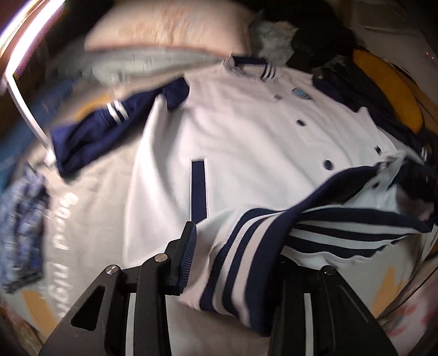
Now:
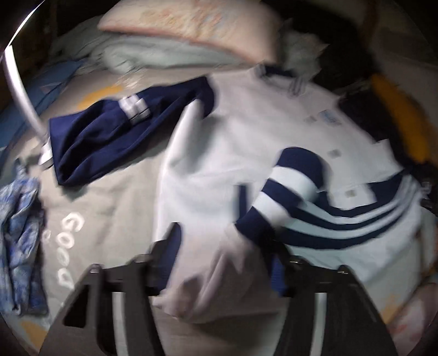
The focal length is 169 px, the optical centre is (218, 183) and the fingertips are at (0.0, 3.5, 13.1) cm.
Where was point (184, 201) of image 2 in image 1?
[151, 176]
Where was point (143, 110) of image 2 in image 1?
[122, 111]
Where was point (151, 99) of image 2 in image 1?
[128, 102]
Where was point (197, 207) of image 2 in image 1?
[162, 180]
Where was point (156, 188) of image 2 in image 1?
[130, 167]
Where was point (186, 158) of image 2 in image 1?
[154, 144]
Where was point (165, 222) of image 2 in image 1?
[136, 192]
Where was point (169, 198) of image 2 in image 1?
[139, 174]
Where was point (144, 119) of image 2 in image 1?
[124, 118]
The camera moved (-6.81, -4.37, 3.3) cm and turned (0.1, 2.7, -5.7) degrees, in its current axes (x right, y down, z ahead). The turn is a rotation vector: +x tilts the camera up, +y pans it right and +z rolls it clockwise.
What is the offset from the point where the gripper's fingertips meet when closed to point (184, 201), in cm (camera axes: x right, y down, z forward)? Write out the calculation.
In image 1: (151, 176)
Lens distortion: too large to triangulate
Depth by eye ≈ 16.8 cm
Right of the camera = (x − centre x) × depth ÷ focal length = (184 − 218) × 16.8 ÷ 169 = -3.4 cm
Down from the camera = (y − centre y) × depth ÷ focal length = (201 − 183) × 16.8 ÷ 169 = 1.8 cm
From the fingertips = (right, down, depth) − fingertips = (-3.4, 1.8, 16.8) − (0.0, 3.5, 13.1) = (-3.4, -1.7, 3.7) cm
Would closing now pinch that exact spot? no
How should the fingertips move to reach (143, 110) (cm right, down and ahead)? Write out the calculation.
In image 1: (122, 111)
Lens distortion: too large to triangulate
Depth by eye ≈ 24.5 cm
Right of the camera ≈ -12.6 cm
Down from the camera ≈ -12.3 cm
From the fingertips = (right, down, depth) − fingertips = (-12.6, -12.3, 24.5) − (0.0, 3.5, 13.1) = (-12.6, -15.8, 11.4) cm
Would closing now pinch that exact spot? no
